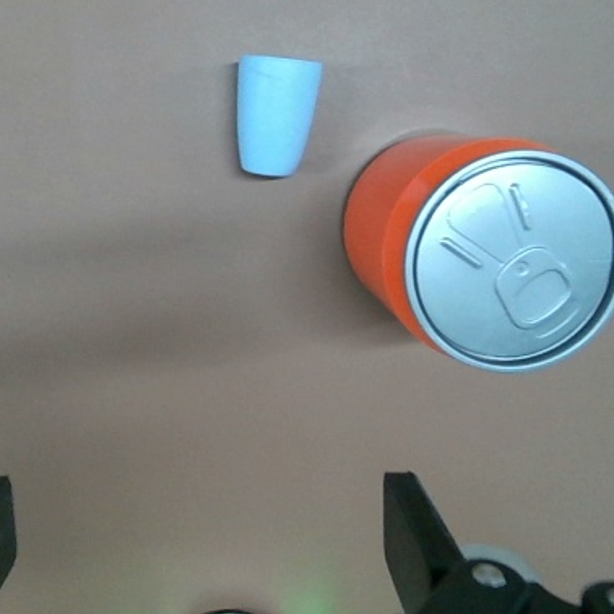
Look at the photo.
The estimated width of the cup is 0.073 meters.
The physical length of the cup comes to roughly 0.113 meters.
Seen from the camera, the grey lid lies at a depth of 0.451 meters.
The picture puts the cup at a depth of 0.574 meters.
